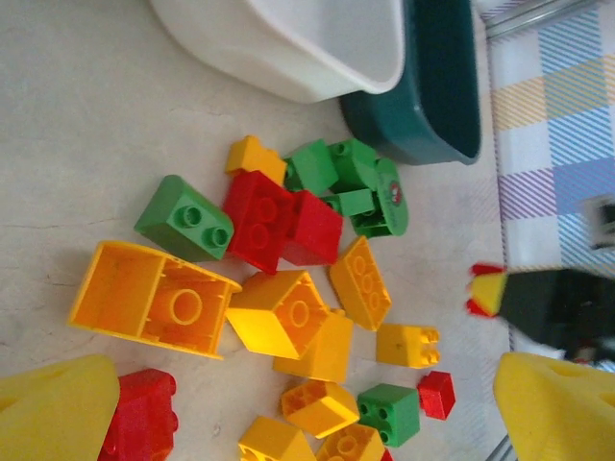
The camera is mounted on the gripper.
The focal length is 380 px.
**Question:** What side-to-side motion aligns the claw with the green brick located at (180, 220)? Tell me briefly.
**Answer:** Probably 5.1 cm to the left.

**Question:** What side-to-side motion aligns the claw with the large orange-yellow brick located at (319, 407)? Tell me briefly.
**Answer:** Probably 0.9 cm to the right.

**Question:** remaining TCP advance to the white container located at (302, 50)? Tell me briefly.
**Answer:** About 12.3 cm along the axis.

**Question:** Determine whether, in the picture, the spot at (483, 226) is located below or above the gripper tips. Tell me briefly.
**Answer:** The spot at (483, 226) appears above the gripper tips in the picture.

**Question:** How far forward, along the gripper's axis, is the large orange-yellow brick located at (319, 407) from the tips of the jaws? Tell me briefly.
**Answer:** 8.1 cm or so.

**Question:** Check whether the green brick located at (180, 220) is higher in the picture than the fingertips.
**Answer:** Yes.

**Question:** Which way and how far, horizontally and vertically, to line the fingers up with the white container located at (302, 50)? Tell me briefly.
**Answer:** About 0.0 cm to the left and 7.2 cm up.

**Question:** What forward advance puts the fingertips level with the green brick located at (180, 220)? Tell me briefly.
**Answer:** Roughly 7.5 cm ahead of the tips.

